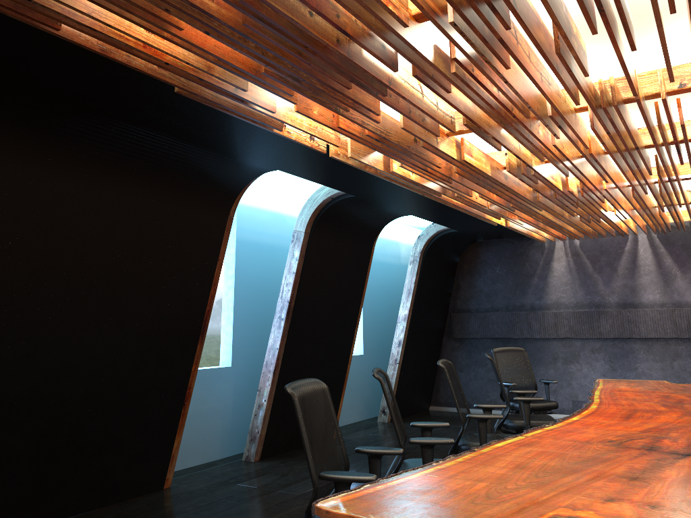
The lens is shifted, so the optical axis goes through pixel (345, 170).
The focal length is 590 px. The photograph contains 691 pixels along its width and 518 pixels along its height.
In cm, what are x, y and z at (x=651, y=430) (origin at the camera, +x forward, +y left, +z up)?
(402, -208, -177)

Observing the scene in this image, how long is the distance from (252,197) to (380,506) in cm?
617

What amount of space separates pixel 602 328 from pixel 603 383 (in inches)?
107

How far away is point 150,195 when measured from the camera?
17.2 feet

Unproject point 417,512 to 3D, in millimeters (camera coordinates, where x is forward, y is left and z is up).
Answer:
(2325, -282, -1345)

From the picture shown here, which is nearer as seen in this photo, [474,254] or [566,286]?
[566,286]

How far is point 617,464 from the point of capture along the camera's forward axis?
307 cm

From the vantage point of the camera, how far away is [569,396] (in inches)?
385

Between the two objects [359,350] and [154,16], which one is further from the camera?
[359,350]

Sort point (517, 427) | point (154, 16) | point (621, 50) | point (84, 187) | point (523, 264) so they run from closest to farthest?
point (154, 16), point (621, 50), point (84, 187), point (517, 427), point (523, 264)

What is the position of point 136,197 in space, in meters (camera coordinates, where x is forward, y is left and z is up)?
(5.14, 1.82, -0.24)

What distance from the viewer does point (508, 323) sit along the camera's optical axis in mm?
10538

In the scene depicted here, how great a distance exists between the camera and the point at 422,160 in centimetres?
521

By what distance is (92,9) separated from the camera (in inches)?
107

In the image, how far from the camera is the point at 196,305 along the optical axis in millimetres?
5869

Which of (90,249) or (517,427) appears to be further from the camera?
(517,427)

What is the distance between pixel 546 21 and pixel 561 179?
2767mm

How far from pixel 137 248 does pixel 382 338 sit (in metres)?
6.64

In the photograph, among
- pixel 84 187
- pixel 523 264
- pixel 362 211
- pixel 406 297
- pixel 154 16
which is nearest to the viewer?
pixel 154 16

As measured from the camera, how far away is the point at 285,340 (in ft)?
23.5

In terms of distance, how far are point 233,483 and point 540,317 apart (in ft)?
20.6

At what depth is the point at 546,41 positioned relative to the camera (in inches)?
127

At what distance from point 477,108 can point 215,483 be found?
4606 mm
